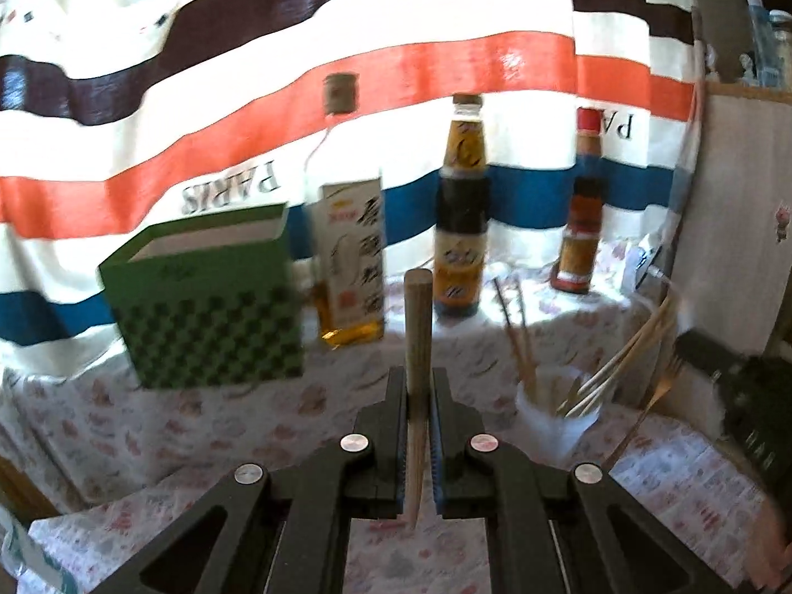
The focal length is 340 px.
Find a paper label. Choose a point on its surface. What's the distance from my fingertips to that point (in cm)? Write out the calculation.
Where the fingertips would meet: at (411, 377), depth ≈ 13.1 cm
Paper label: at (351, 240), depth ≈ 29.3 cm
Forward = object depth - fingertip depth = 29.3 - 13.1 = 16.2 cm
Right of the fingertips ≈ -5.2 cm
Down from the fingertips ≈ -7.7 cm
Total distance = √(forward² + right² + down²) = √(16.2² + (-5.2)² + (-7.7)²) = 18.7 cm
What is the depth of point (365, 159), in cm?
27.8
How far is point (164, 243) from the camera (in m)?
0.30
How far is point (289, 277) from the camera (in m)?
0.25
